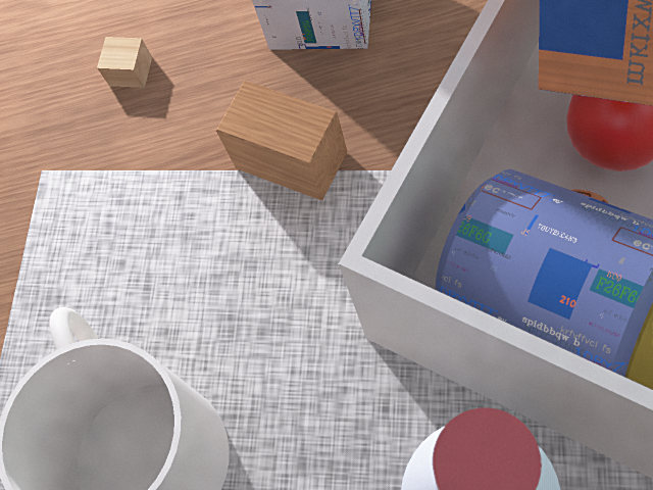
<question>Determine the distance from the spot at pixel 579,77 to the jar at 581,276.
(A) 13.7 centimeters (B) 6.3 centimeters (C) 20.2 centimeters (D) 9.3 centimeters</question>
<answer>(D) 9.3 centimeters</answer>
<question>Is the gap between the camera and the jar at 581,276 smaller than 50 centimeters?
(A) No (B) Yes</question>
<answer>(B) Yes</answer>
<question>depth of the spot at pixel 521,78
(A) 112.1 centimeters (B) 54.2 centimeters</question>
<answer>(B) 54.2 centimeters</answer>
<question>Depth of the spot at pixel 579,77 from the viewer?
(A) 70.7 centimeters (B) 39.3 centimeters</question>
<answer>(B) 39.3 centimeters</answer>
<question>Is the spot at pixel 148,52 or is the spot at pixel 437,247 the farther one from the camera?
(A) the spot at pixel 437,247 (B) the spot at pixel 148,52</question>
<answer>(B) the spot at pixel 148,52</answer>
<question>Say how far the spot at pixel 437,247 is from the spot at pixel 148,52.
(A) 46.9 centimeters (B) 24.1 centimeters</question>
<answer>(B) 24.1 centimeters</answer>
